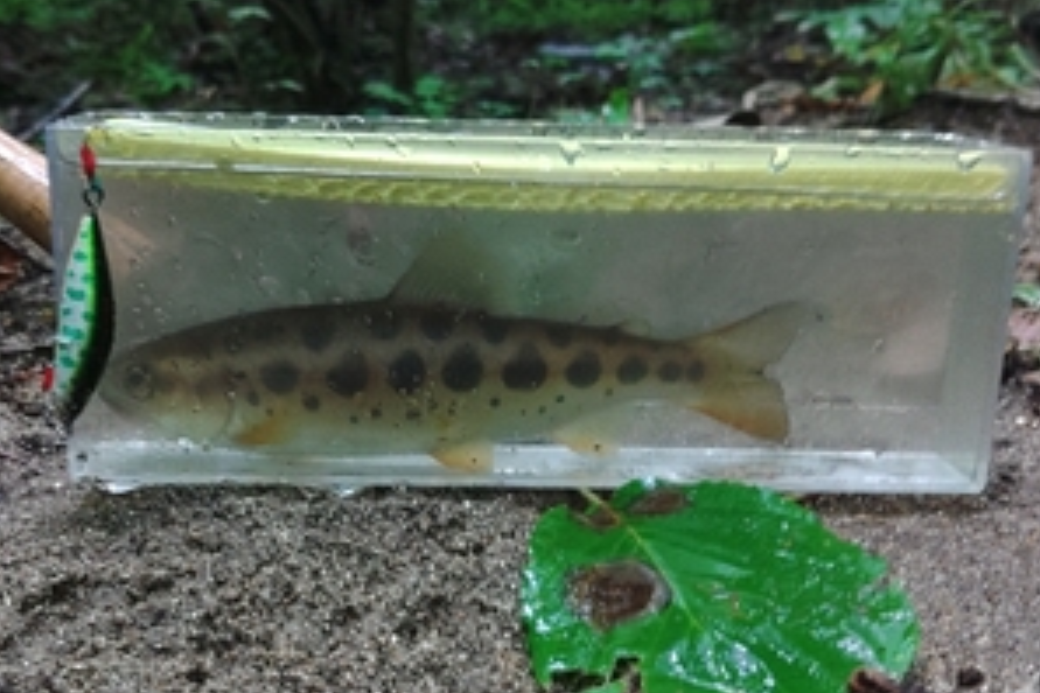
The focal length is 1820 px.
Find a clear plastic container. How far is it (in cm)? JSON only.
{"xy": [541, 306], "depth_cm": 38.4}
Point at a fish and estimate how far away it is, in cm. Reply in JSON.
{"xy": [442, 383], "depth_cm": 38.1}
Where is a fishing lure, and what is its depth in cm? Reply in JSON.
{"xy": [85, 302], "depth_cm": 35.8}
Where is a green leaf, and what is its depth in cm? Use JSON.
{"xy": [726, 624], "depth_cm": 32.7}
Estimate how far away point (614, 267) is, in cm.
38.6
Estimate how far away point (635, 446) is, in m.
0.393
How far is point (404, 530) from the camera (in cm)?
37.0
